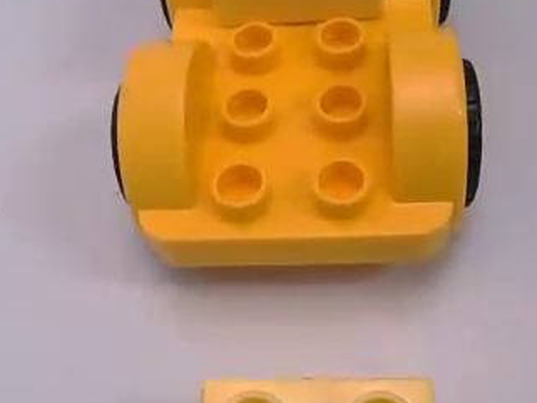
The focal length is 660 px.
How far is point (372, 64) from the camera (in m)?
0.116
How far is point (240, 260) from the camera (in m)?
0.109
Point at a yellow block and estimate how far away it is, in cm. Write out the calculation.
Pixel: (276, 144)
Edge pixels: (118, 144), (465, 127)
Size in the image = sqrt((465 - 118)**2 + (144 - 127)**2) = 347 px
True size ~ 5.5 cm
Distance = focal length * true size / size in the image = 660 * 5.5 / 347 = 10.5 cm
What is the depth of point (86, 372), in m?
0.117
